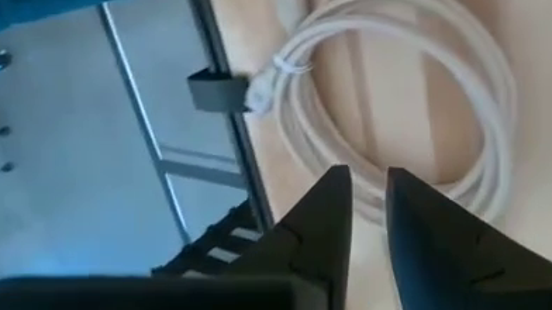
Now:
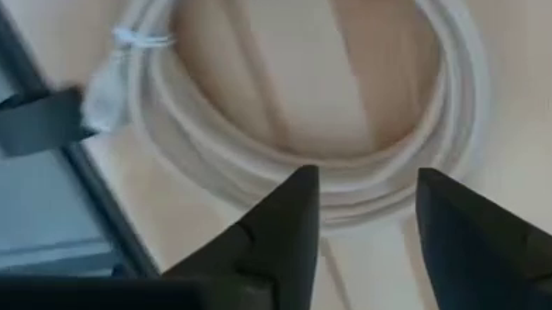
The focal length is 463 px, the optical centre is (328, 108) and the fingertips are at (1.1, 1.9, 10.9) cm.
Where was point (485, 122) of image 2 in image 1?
[508, 192]
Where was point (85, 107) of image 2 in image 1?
[248, 94]
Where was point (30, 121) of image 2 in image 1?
[215, 92]
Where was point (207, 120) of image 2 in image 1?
[321, 124]
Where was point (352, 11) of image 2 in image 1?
[437, 87]
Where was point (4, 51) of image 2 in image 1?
[209, 37]
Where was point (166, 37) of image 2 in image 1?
[306, 66]
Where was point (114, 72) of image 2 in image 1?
[269, 79]
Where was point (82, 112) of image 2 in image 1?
[246, 96]
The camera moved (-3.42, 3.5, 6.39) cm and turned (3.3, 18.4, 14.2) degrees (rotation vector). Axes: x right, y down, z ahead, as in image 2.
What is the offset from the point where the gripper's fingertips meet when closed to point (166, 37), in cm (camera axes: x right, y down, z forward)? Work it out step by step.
In image 1: (306, 66)
Lens distortion: small
Without the rotation = (306, 66) rotated by (-3.3, -18.4, -14.2) degrees = (144, 117)
Parallax in y = 117 - 37 = 80 px
Pixels from centre = 117 - 108 = 9 px
Depth = (focal length · move down - pixels from centre · move ahead) / parallax = (463 · 3.5 - 9 · 6.39) / 80 = (1620.5 - 57.51) / 80 = 1562.99 / 80 = 19.5 cm
Right of the camera = (x - centre x) · depth / focal length = (166 - 328) · 19.5 / 463 = -6.8 cm
Down from the camera = (y - centre y) · depth / focal length = (37 - 108) · 19.5 / 463 = -3.0 cm
From the fingertips = (right, down, depth) - fingertips = (-6.8, -3.0, 19.5) - (1.1, 1.9, 10.9) = (-7.9, -4.9, 8.6) cm
Between the fingers? no
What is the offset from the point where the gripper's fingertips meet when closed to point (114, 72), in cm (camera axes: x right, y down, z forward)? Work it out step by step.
In image 1: (269, 79)
Lens distortion: small
Without the rotation = (269, 79) rotated by (-3.3, -18.4, -14.2) degrees = (105, 141)
Parallax in y = 141 - 72 = 69 px
Pixels from centre = 141 - 108 = 33 px
Depth = (focal length · move down - pixels from centre · move ahead) / parallax = (463 · 3.5 - 33 · 6.39) / 69 = (1620.5 - 210.87) / 69 = 1409.63 / 69 = 20.4 cm
Right of the camera = (x - centre x) · depth / focal length = (114 - 328) · 20.4 / 463 = -9.4 cm
Down from the camera = (y - centre y) · depth / focal length = (72 - 108) · 20.4 / 463 = -1.6 cm
From the fingertips = (right, down, depth) - fingertips = (-9.4, -1.6, 20.4) - (1.1, 1.9, 10.9) = (-10.5, -3.5, 9.5) cm
Between the fingers? no
